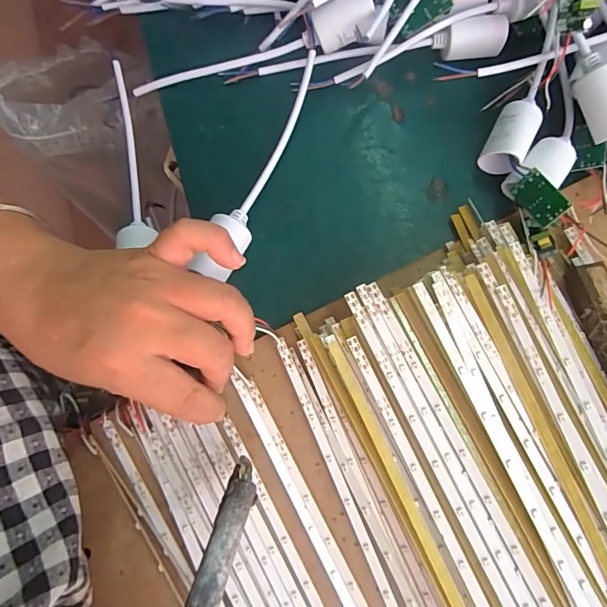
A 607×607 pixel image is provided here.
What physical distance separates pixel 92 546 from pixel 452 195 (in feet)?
1.025

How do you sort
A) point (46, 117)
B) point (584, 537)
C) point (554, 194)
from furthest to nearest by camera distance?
point (46, 117)
point (554, 194)
point (584, 537)

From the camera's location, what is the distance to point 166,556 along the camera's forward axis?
0.740 feet

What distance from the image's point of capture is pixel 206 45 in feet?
1.213

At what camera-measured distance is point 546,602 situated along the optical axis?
18.8 centimetres

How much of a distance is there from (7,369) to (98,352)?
0.071 metres

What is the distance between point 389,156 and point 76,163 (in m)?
0.358

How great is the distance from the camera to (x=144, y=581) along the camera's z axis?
0.226 metres

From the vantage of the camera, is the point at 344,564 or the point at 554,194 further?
the point at 554,194

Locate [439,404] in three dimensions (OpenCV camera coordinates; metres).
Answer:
(0.073, 0.054, 0.214)

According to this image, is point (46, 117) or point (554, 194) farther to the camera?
point (46, 117)

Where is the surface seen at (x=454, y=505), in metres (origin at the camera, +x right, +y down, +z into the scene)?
(0.077, 0.103, 0.204)

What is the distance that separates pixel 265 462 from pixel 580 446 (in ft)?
0.561

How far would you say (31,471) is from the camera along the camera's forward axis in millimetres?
200

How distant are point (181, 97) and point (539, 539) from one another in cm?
36.5

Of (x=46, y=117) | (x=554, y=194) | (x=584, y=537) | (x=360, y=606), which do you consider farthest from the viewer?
(x=46, y=117)

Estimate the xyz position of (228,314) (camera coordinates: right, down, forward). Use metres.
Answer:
(-0.038, 0.006, 0.213)

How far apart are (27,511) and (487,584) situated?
0.219 meters

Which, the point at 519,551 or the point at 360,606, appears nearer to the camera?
the point at 519,551

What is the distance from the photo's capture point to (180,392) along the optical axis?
20.5 cm

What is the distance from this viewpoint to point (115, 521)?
0.236 meters

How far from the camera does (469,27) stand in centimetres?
29.7

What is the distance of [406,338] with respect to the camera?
0.223 m
